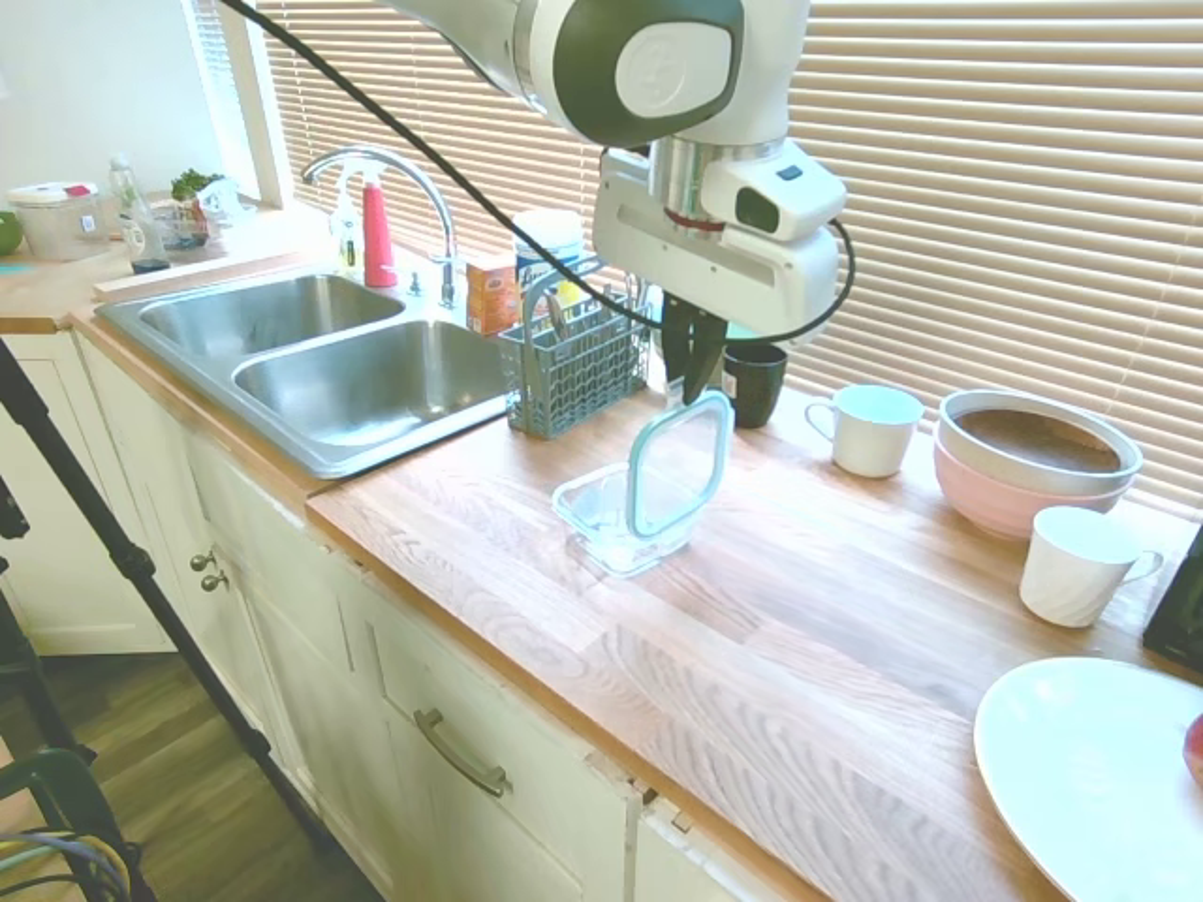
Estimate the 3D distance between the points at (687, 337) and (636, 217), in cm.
9.8
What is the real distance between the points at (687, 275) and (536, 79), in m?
0.186
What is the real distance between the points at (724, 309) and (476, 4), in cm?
24.3
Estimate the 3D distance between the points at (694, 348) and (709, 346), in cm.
1.3
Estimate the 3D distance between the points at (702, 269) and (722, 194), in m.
0.072
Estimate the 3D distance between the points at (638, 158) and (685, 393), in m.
0.184
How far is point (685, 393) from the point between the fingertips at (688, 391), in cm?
1.3
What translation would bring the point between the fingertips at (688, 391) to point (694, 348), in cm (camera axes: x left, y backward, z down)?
0.1, 4.5, -3.0
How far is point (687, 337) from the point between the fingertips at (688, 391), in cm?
5.7
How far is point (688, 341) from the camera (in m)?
0.581
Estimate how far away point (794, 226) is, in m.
0.437
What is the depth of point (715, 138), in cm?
44.0
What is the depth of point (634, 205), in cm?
54.1
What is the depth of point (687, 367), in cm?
58.9
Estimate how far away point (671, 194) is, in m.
0.475
